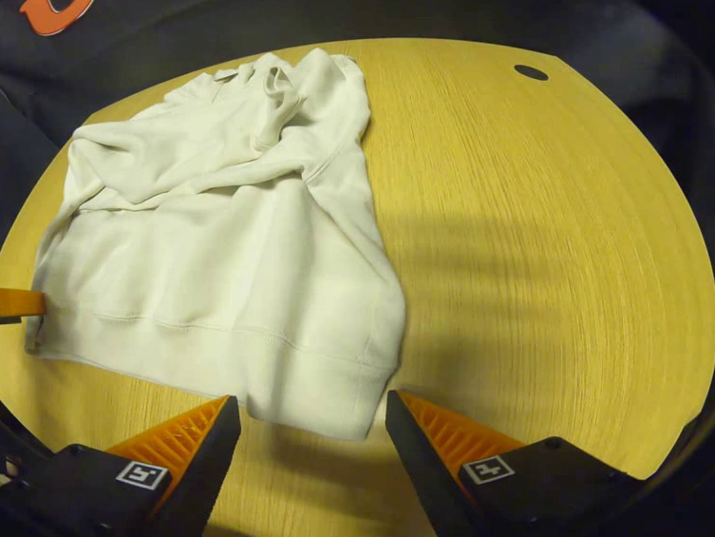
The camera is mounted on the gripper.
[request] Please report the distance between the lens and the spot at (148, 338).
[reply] 0.184 m
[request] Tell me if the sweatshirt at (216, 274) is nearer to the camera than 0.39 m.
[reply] yes
